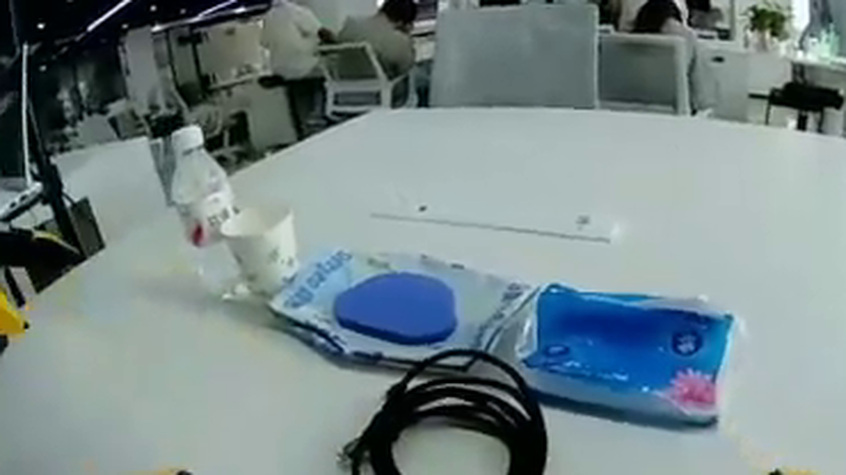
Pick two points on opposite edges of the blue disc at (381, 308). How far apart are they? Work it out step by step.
Actual span: about 10.3 cm
Endpoints: (334, 308), (453, 308)
Span in the image = 453 - 334 = 119 px
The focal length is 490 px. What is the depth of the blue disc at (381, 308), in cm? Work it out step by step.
Distance = focal length * actual span / span in the image = 490 * 10.3 / 119 = 42.4 cm
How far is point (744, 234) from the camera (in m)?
0.478
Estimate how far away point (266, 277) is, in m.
0.421
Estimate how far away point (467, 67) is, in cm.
127.3
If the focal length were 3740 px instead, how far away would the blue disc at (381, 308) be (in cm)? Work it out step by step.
Distance = focal length * actual span / span in the image = 3740 * 10.3 / 119 = 323.7 cm
